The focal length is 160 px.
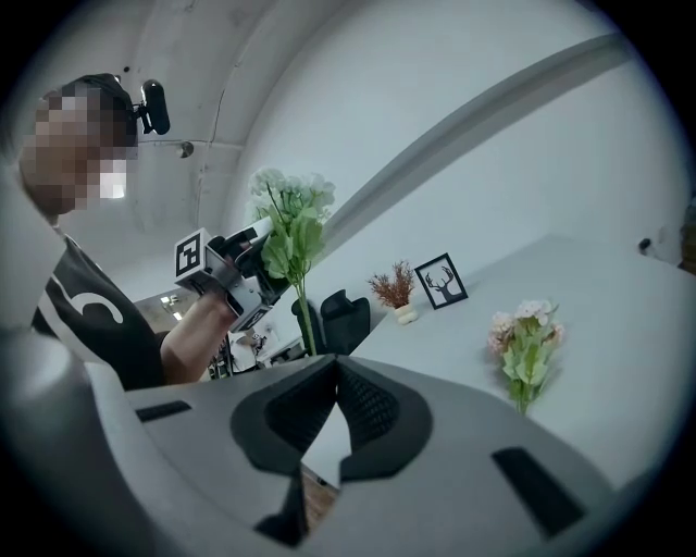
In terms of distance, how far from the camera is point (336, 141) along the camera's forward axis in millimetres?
866

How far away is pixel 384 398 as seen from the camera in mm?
67

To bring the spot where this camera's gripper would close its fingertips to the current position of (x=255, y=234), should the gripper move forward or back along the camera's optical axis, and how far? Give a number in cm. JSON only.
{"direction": "forward", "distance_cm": 9.6}

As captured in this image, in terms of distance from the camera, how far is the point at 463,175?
652mm

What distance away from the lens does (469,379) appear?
9.41 inches

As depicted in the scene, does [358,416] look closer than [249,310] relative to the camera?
Yes

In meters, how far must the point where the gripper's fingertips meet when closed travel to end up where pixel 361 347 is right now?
0.660

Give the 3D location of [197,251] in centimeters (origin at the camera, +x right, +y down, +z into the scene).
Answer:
(-19.2, -3.4, 17.7)

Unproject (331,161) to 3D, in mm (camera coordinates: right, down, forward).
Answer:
(-64, -749, 933)

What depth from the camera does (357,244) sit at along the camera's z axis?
115.8cm

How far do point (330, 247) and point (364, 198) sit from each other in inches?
19.18

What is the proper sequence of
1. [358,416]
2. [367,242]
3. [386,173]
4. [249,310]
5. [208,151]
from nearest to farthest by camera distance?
1. [358,416]
2. [249,310]
3. [386,173]
4. [367,242]
5. [208,151]

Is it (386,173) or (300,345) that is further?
(300,345)

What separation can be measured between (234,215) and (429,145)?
94.73 inches

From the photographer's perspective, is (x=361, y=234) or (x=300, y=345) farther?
(x=300, y=345)

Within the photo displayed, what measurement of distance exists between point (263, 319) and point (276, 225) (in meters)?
2.622

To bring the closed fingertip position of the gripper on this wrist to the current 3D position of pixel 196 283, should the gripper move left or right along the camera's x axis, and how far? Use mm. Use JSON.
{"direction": "left", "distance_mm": 201}

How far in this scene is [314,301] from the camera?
1608mm

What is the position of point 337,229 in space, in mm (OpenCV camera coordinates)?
(-26, -371, 1229)

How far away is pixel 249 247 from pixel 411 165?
3.257 ft

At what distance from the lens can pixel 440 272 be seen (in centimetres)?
60.4

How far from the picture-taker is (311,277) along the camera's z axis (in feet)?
5.110

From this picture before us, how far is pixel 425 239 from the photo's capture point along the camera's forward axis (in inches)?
34.08

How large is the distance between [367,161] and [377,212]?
321mm

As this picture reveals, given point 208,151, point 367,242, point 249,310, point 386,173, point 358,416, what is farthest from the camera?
point 208,151

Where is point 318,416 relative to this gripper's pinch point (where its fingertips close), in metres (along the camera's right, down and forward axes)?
(-0.007, 0.035, -0.021)

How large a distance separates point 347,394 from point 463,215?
97.2cm
